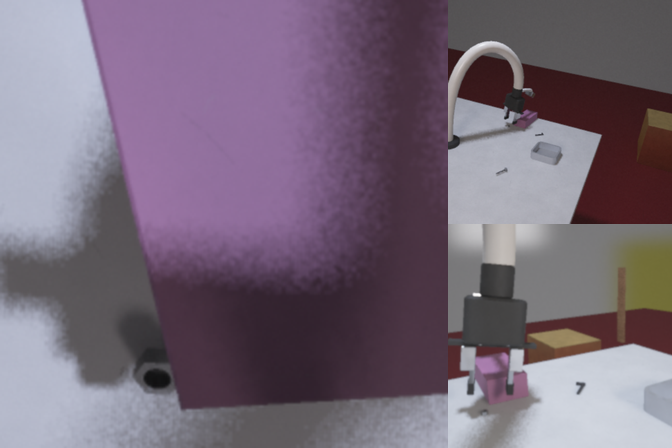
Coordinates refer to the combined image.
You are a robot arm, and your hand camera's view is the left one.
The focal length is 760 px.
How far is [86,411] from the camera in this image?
183 mm

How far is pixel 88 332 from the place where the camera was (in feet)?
0.557

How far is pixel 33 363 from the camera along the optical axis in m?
0.175

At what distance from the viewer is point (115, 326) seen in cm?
16.9

